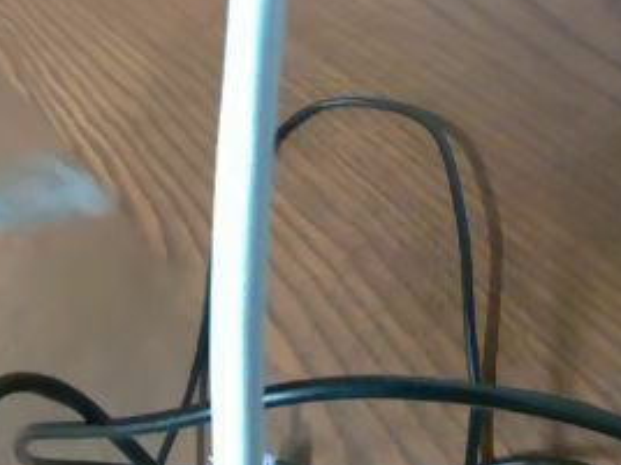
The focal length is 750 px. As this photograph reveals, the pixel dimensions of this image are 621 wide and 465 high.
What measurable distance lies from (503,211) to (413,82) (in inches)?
3.55

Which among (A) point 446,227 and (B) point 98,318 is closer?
(A) point 446,227

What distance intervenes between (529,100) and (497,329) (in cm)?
10.8

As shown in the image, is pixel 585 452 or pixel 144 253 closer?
pixel 585 452

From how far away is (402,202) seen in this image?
0.36m

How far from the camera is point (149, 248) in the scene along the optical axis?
0.43m

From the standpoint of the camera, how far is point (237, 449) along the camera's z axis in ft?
0.23

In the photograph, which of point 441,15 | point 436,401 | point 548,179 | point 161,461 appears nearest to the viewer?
point 436,401

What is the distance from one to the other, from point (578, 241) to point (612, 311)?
0.03 m

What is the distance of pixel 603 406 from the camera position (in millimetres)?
289

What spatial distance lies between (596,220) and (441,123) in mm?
89

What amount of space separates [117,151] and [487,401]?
0.954 ft

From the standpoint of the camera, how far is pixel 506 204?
0.34 meters

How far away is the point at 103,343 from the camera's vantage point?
0.42 metres

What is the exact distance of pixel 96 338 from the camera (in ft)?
1.40

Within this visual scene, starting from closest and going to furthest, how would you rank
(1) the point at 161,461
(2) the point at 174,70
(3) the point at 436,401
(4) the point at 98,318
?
(3) the point at 436,401
(1) the point at 161,461
(4) the point at 98,318
(2) the point at 174,70

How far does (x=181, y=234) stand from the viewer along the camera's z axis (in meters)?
0.43

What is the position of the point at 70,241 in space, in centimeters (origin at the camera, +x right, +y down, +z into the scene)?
(-15.4, 0.6, 47.1)

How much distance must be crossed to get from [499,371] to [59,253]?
11.41 inches

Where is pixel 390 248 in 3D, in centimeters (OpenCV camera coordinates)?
(3.6, 0.8, 35.8)

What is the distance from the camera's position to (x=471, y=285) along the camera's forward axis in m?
0.33

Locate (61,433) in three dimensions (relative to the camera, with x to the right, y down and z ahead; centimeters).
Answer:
(-13.7, 11.1, 39.8)

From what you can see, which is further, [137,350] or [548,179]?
[137,350]
